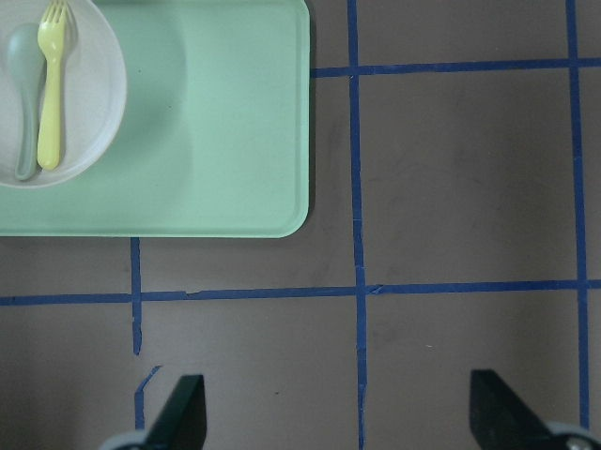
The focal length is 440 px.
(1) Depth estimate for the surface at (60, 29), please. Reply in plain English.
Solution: 0.428m.
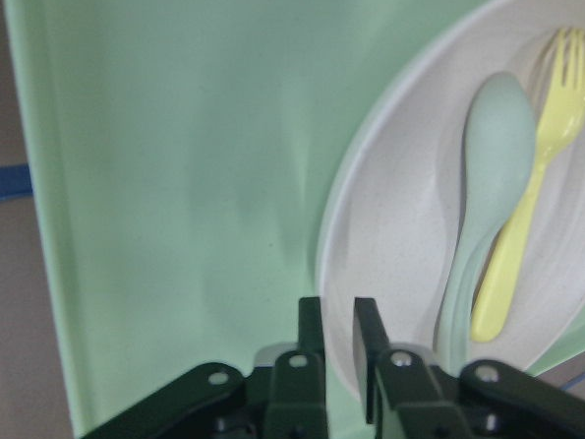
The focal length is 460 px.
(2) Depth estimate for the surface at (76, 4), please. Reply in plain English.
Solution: 0.119m.
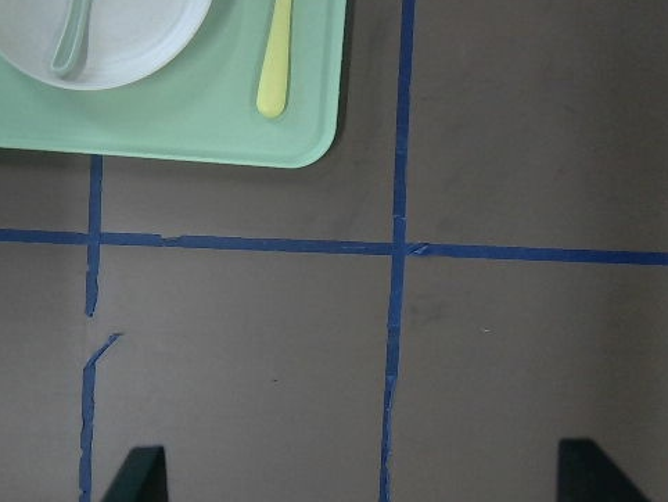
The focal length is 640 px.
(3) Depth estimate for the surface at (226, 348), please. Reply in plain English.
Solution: 0.522m.
